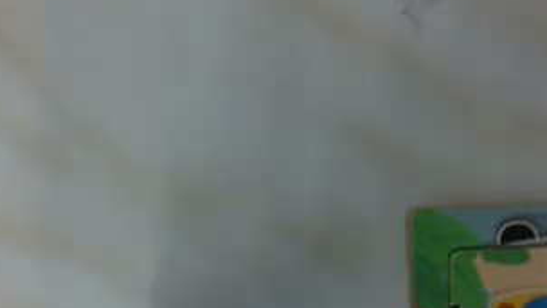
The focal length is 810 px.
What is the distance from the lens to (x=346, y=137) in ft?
0.924

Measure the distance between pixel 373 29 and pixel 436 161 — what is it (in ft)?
0.163

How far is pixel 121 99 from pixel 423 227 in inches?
4.38

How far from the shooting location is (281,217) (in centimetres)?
28.2

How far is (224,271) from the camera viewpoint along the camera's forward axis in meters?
0.281

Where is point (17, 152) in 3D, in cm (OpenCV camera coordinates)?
(-8.8, -0.1, 27.2)

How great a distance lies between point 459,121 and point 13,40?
15.5 centimetres

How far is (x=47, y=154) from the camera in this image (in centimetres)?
27.3

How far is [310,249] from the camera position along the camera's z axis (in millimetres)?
283

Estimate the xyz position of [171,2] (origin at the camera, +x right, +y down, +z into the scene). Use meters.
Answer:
(-0.034, -0.051, 0.273)

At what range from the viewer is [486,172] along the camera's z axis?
0.287 m

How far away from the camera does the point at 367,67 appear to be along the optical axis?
28.1cm

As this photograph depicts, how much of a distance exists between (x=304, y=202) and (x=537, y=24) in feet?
0.324

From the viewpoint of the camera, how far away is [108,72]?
0.273 metres

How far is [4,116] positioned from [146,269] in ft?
0.236

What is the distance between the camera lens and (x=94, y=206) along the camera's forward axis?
0.905ft

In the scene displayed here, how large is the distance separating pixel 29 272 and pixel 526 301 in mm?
169

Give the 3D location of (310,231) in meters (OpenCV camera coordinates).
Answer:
(0.013, 0.027, 0.283)
